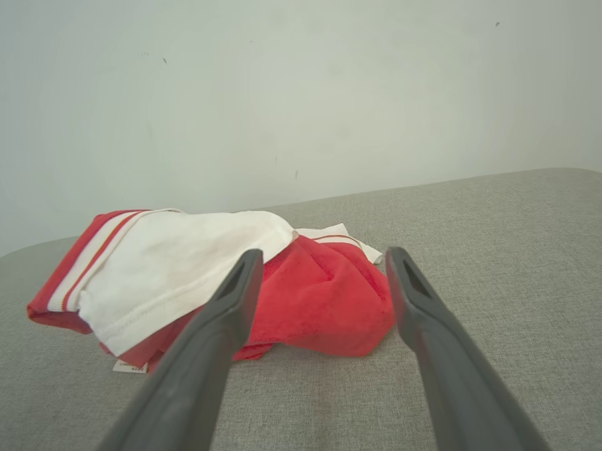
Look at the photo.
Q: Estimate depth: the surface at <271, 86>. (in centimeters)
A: 59.1 centimeters
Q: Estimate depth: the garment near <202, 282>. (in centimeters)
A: 21.7 centimeters
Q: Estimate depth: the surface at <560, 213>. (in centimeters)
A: 30.2 centimeters
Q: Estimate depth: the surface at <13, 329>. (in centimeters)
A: 34.0 centimeters
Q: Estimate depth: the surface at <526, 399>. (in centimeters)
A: 15.1 centimeters
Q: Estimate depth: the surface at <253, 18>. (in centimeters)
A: 55.2 centimeters
